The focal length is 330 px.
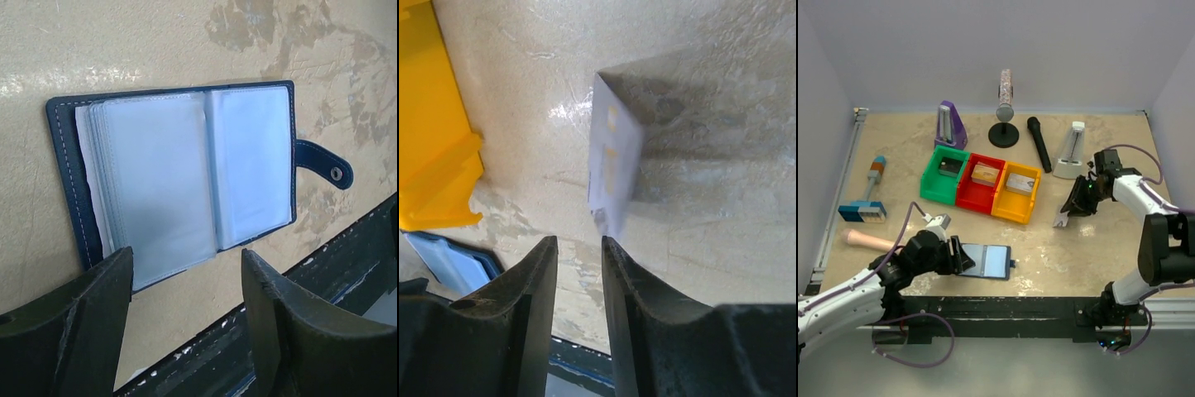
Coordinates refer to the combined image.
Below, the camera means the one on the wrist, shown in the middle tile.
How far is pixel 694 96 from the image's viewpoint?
0.468 feet

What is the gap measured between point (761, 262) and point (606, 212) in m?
0.092

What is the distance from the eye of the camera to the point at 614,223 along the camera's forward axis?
0.692 feet

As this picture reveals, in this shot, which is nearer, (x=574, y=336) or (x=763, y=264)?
(x=763, y=264)

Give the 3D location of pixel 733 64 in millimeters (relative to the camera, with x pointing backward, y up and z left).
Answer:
(-129, 52, -53)

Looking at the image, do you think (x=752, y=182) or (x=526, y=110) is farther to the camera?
(x=526, y=110)

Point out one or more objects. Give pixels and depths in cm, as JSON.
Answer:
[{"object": "pale card", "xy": [611, 161], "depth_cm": 17.9}]

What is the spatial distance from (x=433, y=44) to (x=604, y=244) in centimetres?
14.4

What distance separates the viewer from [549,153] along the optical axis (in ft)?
0.659

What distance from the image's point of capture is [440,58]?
180 millimetres

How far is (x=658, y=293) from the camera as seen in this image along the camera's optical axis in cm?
8.2

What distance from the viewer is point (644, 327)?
0.053m

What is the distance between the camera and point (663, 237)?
0.669 feet

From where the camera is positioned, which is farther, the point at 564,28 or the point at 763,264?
the point at 763,264

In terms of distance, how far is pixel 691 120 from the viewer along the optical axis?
0.150 metres

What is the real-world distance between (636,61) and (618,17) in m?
0.019

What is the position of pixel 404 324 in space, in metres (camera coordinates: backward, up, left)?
(-0.031, -0.012, 0.019)

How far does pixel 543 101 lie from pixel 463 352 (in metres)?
0.156
